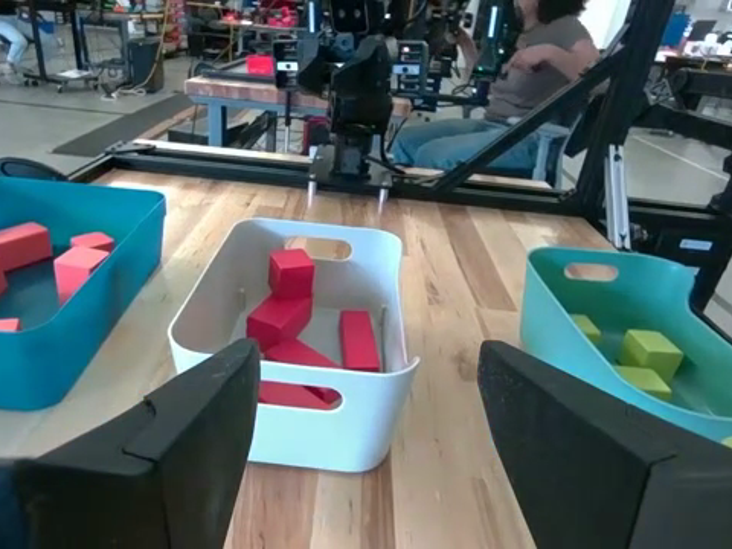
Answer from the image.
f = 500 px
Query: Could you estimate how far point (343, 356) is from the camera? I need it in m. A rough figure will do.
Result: 0.37 m
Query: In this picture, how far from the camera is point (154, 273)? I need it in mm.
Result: 469 mm
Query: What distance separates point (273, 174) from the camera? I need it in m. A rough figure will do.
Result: 0.74 m
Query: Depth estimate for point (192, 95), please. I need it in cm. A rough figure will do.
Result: 159 cm
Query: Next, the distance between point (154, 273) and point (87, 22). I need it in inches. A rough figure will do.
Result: 192 in
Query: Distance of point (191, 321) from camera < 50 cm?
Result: yes
